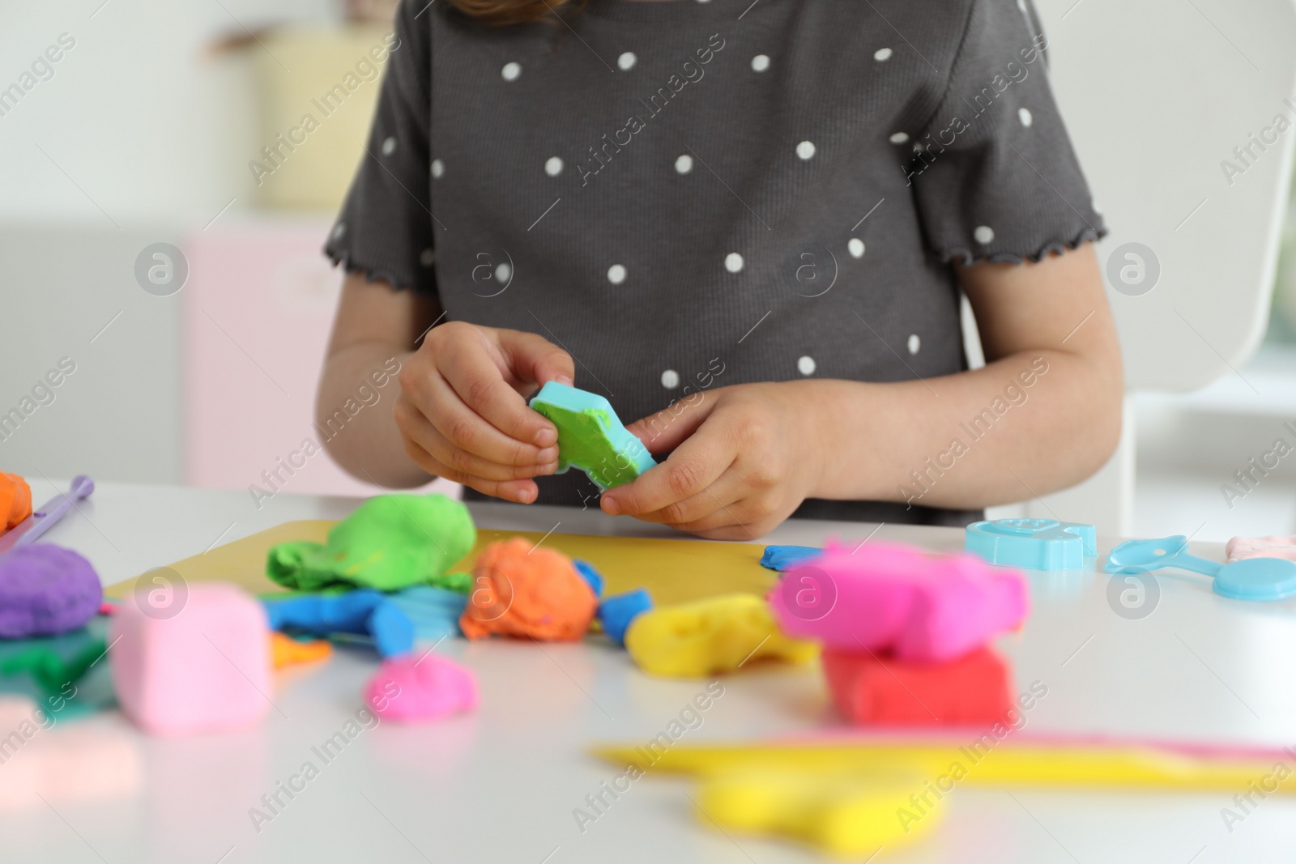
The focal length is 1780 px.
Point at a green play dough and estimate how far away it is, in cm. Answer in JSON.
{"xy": [382, 546], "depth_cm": 63.7}
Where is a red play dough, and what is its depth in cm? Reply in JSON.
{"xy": [919, 688], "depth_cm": 50.7}
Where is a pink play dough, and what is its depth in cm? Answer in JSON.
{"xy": [898, 602], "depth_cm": 50.1}
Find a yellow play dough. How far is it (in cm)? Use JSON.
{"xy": [710, 637], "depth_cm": 56.8}
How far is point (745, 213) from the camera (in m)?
0.941
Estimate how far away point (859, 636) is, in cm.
51.2
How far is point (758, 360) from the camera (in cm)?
93.9
